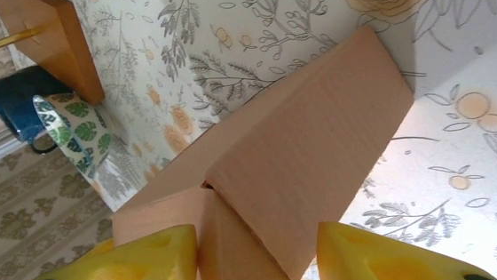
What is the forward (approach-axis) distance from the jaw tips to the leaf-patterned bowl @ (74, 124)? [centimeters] ~27.3 cm
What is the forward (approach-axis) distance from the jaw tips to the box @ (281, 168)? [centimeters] ~1.8 cm
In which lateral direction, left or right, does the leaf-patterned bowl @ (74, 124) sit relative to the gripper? Left
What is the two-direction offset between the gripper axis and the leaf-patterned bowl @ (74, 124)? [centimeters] Left: 19.9 cm, down: 10.7 cm
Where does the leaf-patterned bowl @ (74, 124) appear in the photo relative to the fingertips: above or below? Above
